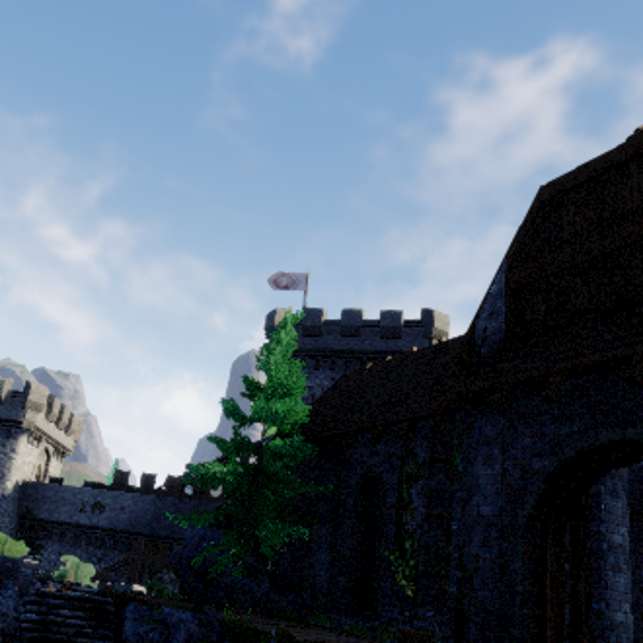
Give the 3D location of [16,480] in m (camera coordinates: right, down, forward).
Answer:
(-21.54, 11.26, 40.55)

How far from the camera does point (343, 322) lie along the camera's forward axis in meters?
41.1

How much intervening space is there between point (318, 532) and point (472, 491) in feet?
30.3

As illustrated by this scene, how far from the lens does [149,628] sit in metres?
12.2

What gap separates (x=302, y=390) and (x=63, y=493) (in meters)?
29.3

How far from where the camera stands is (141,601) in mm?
15370

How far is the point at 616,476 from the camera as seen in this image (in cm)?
1356

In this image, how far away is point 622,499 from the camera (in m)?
13.5

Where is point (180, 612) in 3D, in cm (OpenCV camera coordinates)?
(-276, 570, 1130)

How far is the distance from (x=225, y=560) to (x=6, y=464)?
100 ft

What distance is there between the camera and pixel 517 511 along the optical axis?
1107 centimetres

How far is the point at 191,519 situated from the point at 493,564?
32.3ft

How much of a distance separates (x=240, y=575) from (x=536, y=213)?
1190 centimetres

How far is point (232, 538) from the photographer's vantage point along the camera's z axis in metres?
17.9

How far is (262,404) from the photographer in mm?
18492

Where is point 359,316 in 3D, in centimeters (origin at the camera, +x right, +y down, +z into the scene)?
(219, -4, 4108)

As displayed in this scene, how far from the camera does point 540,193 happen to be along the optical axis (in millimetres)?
13215

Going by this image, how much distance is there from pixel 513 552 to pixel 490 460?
172cm
